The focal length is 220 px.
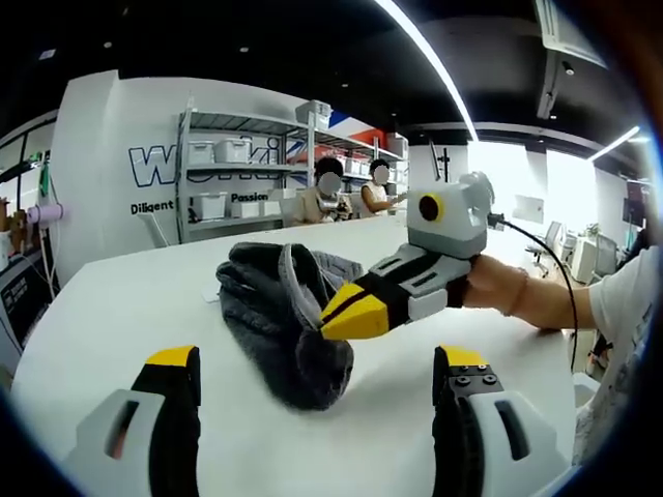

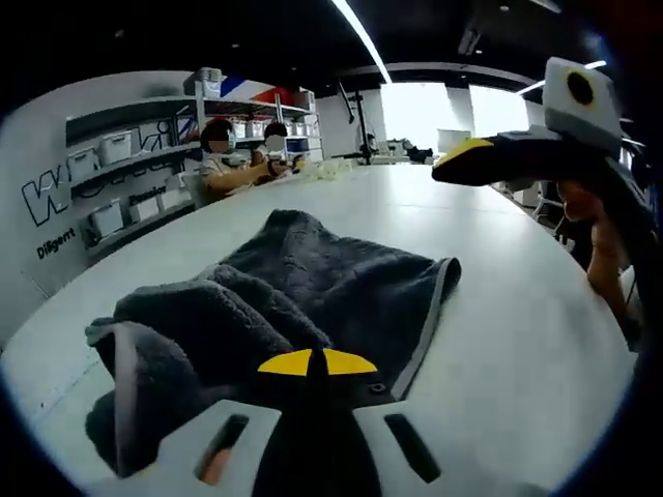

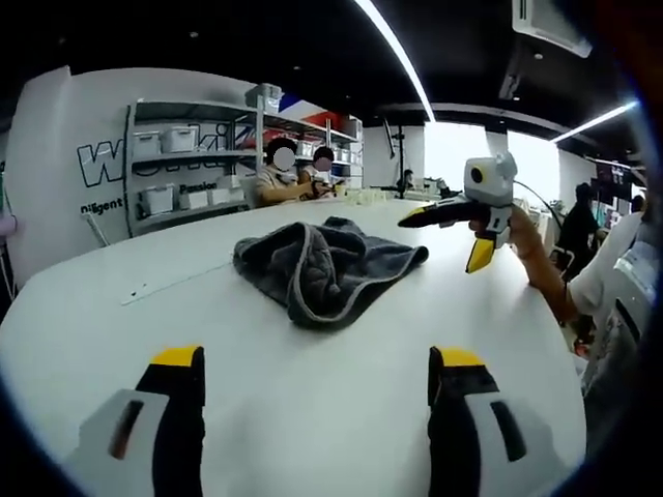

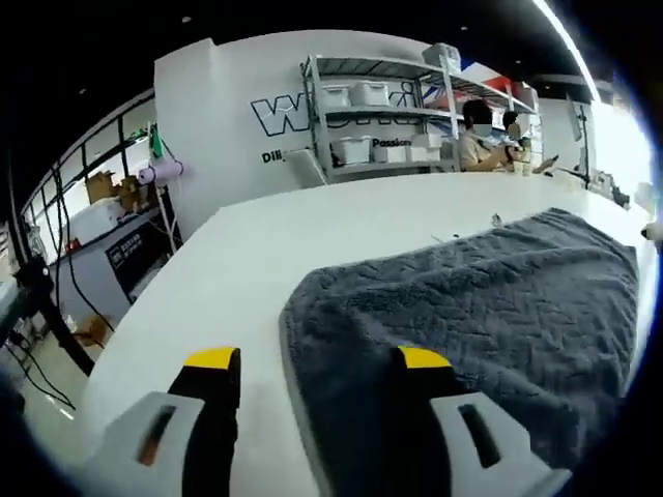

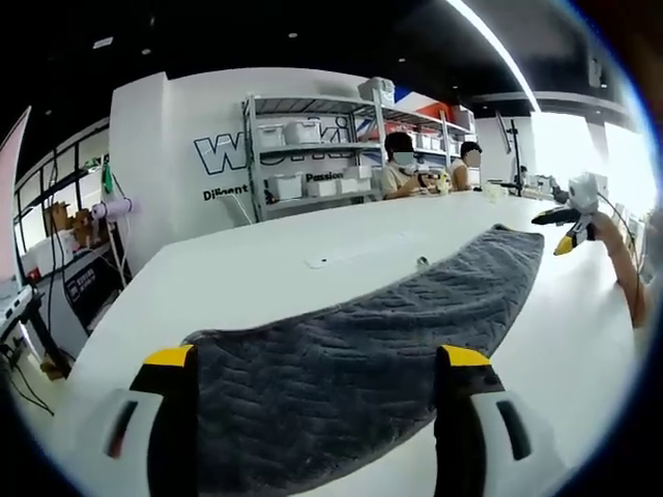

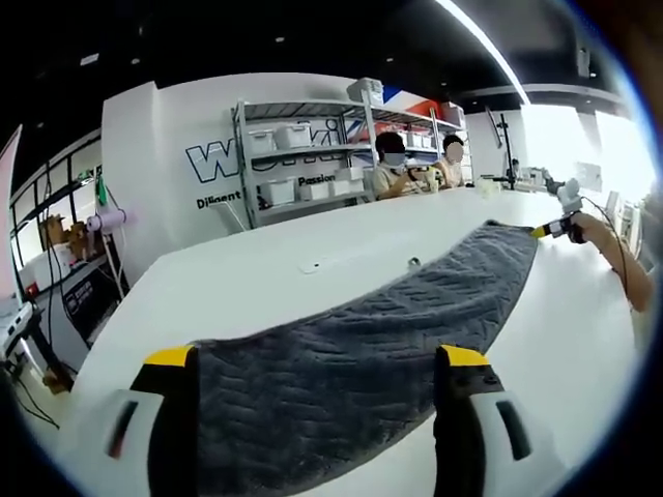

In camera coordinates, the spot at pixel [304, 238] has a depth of 652 mm.
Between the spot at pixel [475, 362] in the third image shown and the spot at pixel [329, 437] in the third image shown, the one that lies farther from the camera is the spot at pixel [329, 437] in the third image shown.
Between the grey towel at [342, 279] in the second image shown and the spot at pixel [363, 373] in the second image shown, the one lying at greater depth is the grey towel at [342, 279] in the second image shown.
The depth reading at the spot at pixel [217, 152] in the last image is 2342 mm.
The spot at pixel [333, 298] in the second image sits 195 mm from the camera.
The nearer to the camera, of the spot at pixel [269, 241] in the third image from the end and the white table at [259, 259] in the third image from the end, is the white table at [259, 259] in the third image from the end.
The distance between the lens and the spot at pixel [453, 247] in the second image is 252 mm.
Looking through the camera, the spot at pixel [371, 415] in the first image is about 148 mm away.
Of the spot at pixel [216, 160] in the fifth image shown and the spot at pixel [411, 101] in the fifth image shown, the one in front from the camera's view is the spot at pixel [216, 160] in the fifth image shown.
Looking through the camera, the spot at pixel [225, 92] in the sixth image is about 2150 mm away.
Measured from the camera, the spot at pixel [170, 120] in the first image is 1524 mm away.
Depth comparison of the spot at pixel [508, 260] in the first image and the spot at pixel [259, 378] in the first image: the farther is the spot at pixel [508, 260] in the first image.
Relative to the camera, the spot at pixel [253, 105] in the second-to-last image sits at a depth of 1788 mm.
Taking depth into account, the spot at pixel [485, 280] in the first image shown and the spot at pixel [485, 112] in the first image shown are 4329 mm apart.
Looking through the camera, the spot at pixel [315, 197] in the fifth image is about 2477 mm away.
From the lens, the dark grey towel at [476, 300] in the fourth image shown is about 152 mm away.
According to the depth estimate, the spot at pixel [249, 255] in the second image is 302 mm from the camera.
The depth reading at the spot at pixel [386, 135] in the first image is 3818 mm.
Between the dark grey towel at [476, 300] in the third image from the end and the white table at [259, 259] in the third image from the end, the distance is 276 mm.
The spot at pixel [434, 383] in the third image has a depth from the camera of 72 mm.
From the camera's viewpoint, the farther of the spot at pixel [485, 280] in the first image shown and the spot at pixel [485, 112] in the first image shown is the spot at pixel [485, 112] in the first image shown.
